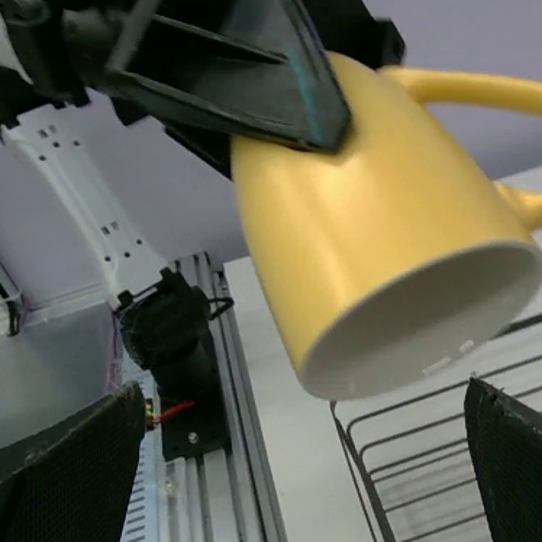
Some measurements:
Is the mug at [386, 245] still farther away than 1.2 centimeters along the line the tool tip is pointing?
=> Yep.
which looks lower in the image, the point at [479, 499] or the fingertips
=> The point at [479, 499].
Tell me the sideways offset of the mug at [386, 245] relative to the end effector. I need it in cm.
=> 2.0 centimeters to the right.
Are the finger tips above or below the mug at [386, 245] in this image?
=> Below.
